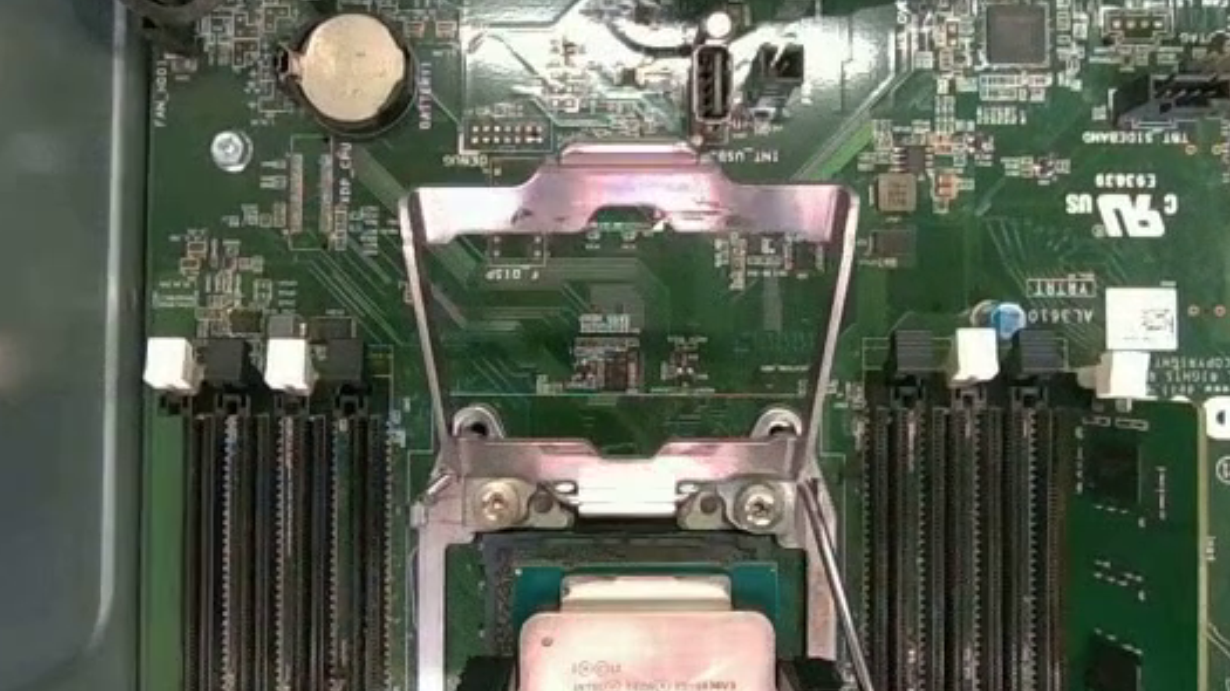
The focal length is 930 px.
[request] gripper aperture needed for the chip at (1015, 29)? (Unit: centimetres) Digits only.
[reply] 1.2
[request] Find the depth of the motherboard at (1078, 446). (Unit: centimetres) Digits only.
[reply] 15.9
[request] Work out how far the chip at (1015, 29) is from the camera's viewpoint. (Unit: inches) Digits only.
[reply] 6.7
